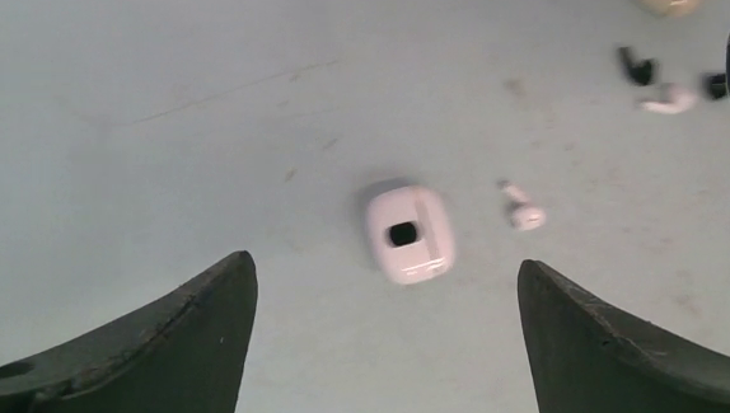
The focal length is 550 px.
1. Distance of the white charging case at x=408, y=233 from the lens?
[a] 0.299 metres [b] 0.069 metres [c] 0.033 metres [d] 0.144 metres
a
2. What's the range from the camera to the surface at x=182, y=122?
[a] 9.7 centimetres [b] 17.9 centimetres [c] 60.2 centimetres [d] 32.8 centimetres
d
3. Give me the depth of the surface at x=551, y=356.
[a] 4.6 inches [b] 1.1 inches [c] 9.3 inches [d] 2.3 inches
a
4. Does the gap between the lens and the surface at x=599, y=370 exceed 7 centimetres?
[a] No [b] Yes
b
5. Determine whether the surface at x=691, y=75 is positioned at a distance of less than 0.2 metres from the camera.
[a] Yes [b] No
b
